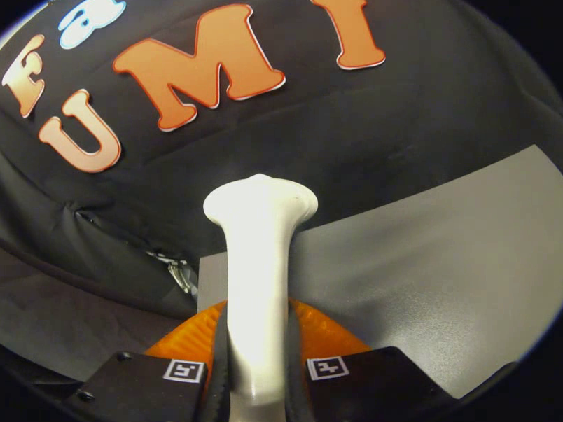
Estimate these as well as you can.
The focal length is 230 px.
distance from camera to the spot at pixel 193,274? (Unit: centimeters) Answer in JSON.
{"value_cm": 124.0}

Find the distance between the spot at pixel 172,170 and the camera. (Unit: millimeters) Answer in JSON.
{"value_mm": 738}

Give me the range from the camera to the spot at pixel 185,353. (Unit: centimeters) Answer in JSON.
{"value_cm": 7.5}

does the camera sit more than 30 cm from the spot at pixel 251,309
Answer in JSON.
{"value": false}

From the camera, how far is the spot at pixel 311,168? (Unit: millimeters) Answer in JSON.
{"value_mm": 778}

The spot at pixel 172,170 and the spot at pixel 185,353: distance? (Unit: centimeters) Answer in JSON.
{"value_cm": 78.4}

